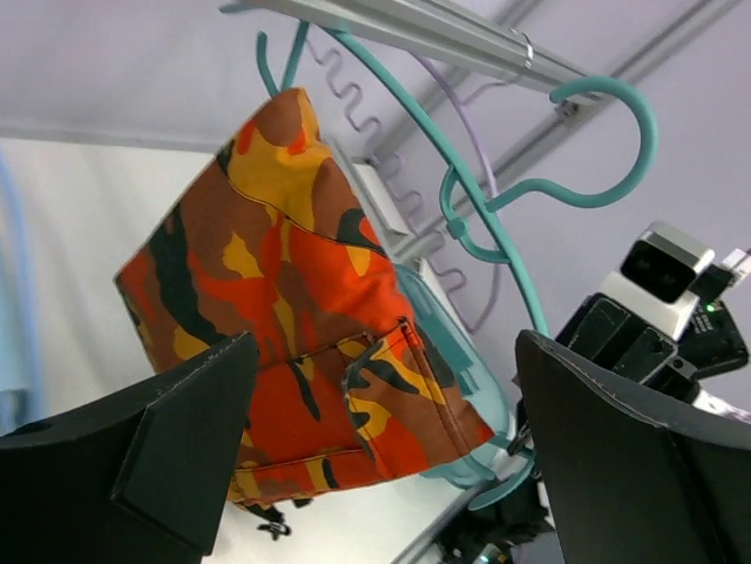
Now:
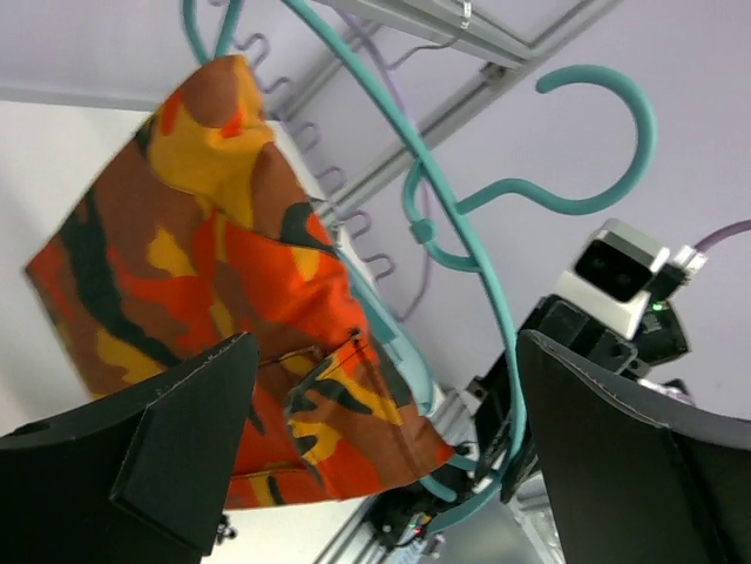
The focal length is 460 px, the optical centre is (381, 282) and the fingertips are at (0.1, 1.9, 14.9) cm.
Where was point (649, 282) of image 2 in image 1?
[693, 282]
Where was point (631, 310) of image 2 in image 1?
[679, 311]
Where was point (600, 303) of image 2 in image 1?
[644, 303]
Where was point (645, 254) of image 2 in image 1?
[689, 255]
